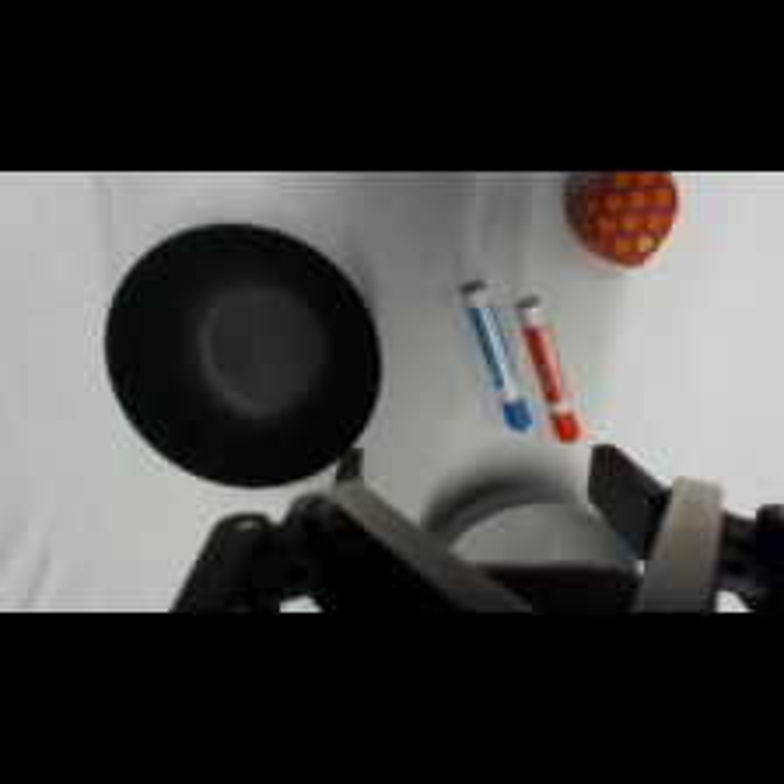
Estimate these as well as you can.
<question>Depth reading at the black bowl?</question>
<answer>12.8 inches</answer>
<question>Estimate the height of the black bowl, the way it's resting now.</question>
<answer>2.2 inches</answer>
